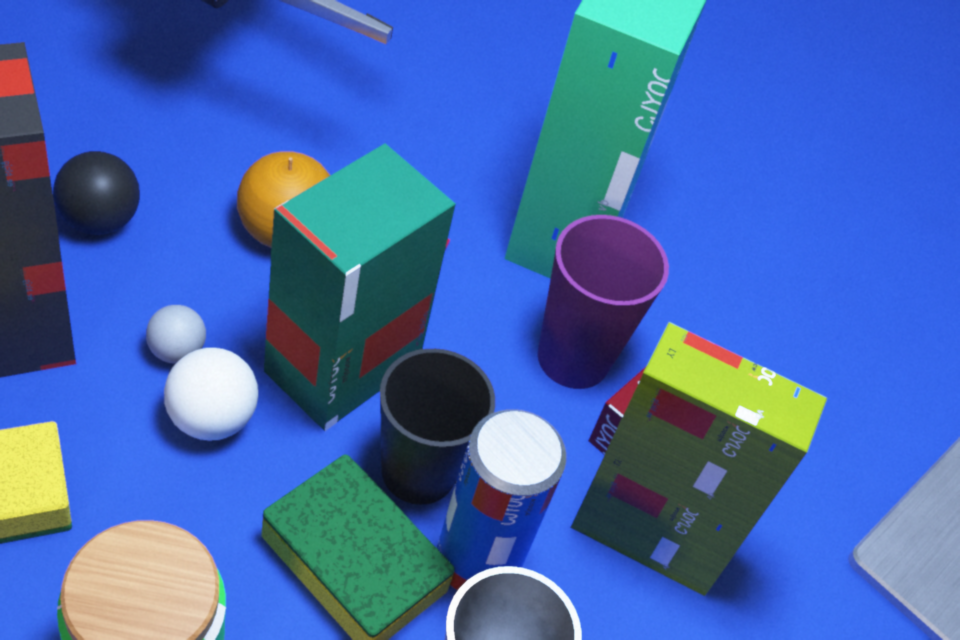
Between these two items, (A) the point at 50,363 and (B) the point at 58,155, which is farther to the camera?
(B) the point at 58,155

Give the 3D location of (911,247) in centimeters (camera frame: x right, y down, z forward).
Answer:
(33.9, -5.7, 101.7)

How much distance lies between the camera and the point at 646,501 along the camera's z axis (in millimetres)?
758

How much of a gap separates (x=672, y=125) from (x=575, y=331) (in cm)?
30.1

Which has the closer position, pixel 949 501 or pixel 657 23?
pixel 657 23

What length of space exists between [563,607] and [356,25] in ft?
1.303

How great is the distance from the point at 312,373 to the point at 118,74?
0.338 m

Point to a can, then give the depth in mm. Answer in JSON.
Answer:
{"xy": [501, 493], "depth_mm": 674}

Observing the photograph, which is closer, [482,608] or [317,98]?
[482,608]

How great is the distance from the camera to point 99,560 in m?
0.651

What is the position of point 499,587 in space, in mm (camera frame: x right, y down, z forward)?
(10, 140, 677)

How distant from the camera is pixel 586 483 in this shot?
837mm

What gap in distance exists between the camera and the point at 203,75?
0.999 meters

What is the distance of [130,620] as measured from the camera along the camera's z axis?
63.5cm

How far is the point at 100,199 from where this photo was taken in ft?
2.790

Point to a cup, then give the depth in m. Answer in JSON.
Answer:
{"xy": [590, 320], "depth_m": 0.807}

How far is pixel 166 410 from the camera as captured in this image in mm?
817

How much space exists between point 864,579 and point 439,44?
539 mm

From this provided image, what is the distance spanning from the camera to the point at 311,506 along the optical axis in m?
0.760
